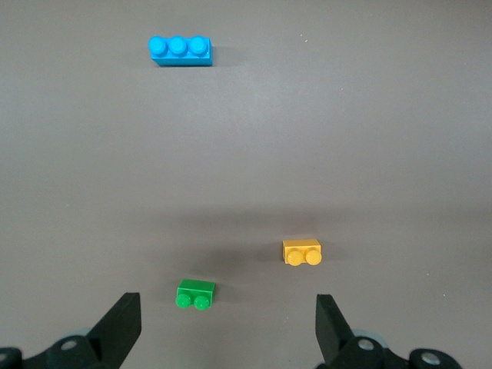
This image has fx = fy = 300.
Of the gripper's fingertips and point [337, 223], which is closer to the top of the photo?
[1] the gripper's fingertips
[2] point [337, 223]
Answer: 2
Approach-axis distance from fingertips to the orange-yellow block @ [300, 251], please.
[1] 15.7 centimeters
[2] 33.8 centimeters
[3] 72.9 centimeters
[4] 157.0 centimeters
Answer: 2
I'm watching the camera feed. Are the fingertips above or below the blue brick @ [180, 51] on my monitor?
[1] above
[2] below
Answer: 2
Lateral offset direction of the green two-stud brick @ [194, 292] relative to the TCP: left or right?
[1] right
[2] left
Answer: 2
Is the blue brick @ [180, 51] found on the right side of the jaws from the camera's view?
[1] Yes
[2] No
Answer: 2
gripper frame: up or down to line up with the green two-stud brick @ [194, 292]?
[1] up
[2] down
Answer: 2
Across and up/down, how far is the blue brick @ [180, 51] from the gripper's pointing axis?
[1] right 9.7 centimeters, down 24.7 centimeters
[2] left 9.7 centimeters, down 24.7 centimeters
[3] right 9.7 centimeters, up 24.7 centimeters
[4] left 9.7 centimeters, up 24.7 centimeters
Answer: 4
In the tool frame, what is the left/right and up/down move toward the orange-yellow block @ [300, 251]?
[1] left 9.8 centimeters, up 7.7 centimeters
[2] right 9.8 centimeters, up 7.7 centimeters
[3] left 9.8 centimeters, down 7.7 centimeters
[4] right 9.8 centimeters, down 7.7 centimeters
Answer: 4
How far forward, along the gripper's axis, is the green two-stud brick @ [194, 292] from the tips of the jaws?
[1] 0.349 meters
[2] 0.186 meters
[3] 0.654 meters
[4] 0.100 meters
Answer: 1
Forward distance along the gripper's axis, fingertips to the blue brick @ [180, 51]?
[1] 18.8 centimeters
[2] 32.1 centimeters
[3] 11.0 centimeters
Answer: 2
